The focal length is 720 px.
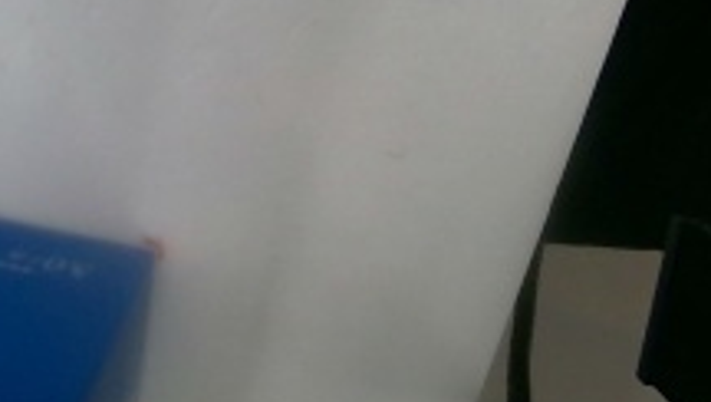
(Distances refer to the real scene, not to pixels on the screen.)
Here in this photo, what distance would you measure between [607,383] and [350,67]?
96.5cm

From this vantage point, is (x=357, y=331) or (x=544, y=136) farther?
(x=357, y=331)

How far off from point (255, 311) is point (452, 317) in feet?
0.26

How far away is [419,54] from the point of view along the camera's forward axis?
26.2cm

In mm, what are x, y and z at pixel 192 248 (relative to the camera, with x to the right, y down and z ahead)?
(-66, 19, 283)

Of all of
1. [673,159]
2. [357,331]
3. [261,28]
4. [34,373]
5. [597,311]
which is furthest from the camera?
[597,311]

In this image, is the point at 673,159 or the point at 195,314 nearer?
the point at 195,314

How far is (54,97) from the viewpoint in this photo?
0.842 feet

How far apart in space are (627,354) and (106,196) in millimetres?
968

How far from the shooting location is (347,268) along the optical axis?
29.1 cm

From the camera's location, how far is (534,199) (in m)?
0.28

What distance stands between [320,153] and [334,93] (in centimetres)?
2.3

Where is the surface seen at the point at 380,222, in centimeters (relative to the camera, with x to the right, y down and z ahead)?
(0.8, 0.8, 28.4)

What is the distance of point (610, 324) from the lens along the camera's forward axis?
1.07 meters

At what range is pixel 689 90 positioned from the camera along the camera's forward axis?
407mm

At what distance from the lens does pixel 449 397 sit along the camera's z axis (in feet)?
1.04

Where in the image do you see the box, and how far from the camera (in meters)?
(18,360), 0.201 meters

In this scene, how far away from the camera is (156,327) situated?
29.5 centimetres
